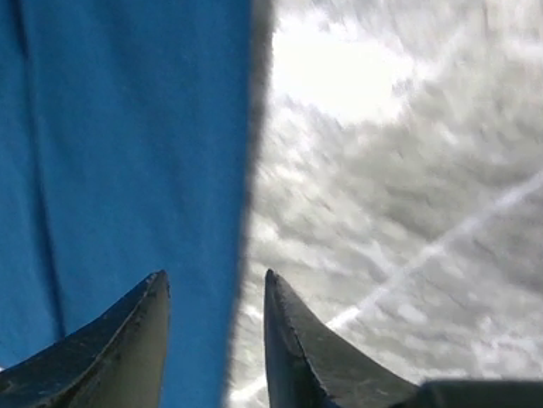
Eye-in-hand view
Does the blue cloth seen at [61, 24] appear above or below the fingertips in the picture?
Above.
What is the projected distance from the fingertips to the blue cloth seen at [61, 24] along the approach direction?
10.5 cm.
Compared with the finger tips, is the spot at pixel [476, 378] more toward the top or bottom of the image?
Bottom.
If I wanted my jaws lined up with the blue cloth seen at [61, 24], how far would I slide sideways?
Left 6.0 cm.
